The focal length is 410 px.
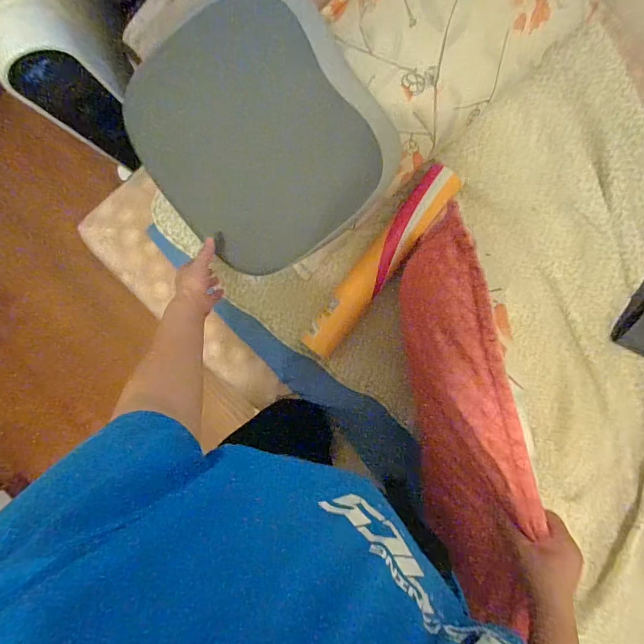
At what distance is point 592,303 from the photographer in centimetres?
80.6

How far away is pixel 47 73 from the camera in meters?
0.605

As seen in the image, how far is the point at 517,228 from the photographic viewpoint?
0.806 metres

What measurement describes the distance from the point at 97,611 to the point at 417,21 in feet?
2.700

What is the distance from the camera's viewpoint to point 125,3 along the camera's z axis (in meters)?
0.692

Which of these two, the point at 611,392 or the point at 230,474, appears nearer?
the point at 230,474

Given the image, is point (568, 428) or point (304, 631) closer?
point (304, 631)

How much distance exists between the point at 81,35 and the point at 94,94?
92 mm

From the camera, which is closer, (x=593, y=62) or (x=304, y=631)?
(x=304, y=631)

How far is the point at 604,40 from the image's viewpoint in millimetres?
772

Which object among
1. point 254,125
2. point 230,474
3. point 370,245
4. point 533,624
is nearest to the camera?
point 230,474

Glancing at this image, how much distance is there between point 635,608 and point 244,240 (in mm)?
1049

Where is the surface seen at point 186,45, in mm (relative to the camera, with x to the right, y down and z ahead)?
(-195, -392, 569)

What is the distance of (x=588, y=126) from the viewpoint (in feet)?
2.511

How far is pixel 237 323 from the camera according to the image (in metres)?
0.790

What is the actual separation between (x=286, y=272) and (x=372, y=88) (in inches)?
13.29

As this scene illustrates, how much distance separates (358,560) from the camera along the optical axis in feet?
0.832

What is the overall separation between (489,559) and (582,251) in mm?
577

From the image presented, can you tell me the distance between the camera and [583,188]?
767mm

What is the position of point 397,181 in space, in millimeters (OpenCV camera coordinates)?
(126, -242, 715)

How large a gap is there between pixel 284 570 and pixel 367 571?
0.168ft

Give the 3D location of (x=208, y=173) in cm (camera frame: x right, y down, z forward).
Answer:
(-18.6, -23.9, 64.3)

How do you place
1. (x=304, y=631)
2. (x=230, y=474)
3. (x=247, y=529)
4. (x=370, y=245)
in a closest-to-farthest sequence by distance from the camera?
(x=304, y=631)
(x=247, y=529)
(x=230, y=474)
(x=370, y=245)
